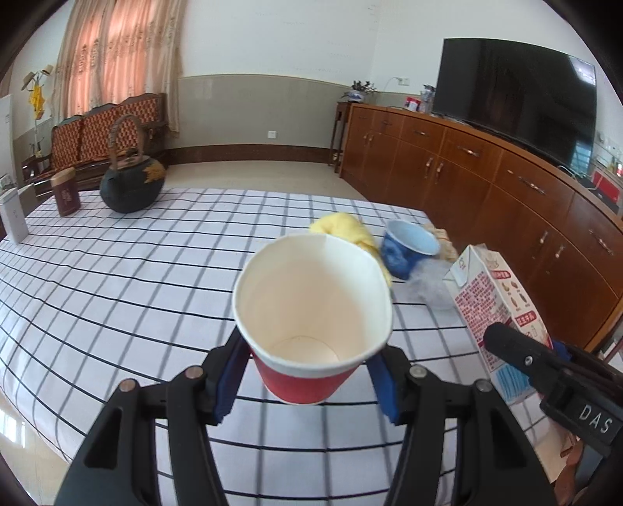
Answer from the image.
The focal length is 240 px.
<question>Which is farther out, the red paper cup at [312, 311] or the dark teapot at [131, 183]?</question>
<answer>Looks like the dark teapot.</answer>
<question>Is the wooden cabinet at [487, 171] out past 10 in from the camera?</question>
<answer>yes</answer>
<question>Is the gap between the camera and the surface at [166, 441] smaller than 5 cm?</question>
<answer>no</answer>
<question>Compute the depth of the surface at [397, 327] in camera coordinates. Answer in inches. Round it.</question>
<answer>Close to 9 in.</answer>
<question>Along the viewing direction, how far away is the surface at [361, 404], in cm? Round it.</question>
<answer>16 cm.</answer>
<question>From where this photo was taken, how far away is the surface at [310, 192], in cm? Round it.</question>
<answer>Close to 177 cm.</answer>
